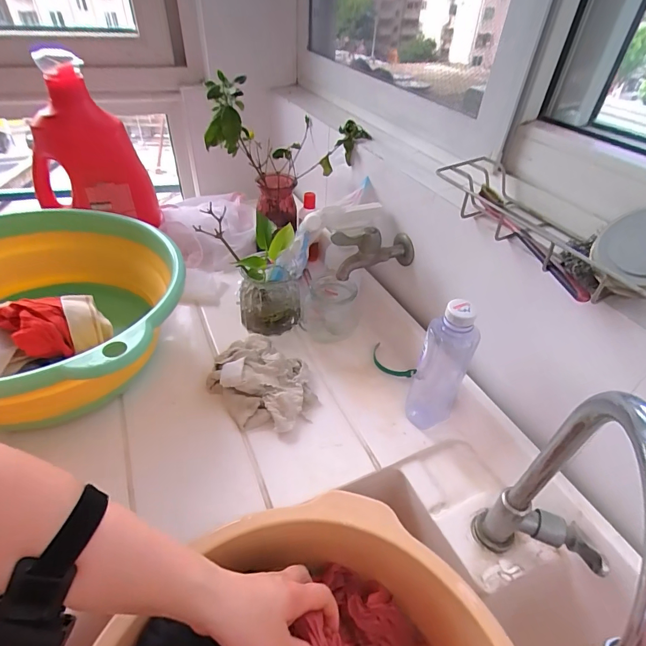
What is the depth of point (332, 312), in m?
0.587
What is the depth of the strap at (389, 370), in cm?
60.1
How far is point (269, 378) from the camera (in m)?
0.524
